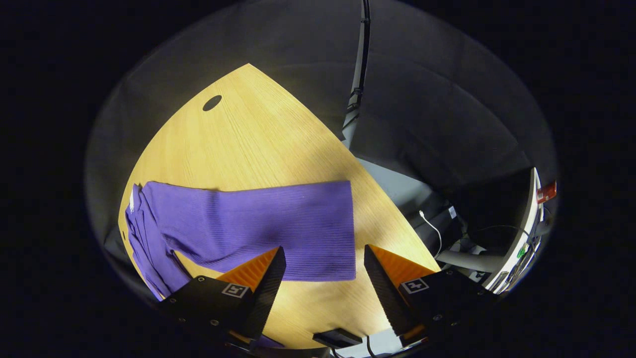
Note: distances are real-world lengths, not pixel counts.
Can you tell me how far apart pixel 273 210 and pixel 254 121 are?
0.528 ft

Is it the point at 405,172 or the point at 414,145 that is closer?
the point at 414,145

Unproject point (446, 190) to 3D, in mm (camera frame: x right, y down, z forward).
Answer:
(670, 40, 640)

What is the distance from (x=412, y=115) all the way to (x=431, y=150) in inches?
7.66

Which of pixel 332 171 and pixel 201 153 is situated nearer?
pixel 332 171

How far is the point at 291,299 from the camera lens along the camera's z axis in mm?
146

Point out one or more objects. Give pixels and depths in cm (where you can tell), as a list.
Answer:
- purple garment (148, 233)
- light wooden table (259, 144): 20.7 cm

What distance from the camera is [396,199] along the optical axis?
2.754 feet

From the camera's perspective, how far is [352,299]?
5.59 inches

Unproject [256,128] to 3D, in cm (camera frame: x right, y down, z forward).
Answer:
(-9.5, -9.5, 21.6)

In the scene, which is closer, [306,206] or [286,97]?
[306,206]

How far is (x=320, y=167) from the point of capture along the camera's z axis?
189 millimetres

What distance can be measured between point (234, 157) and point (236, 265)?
169 millimetres

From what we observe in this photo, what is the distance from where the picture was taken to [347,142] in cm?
94.5

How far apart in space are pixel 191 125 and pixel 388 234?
427 mm

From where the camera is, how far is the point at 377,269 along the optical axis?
0.10m

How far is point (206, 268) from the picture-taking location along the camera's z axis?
160 mm

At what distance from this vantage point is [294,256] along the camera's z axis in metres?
0.16
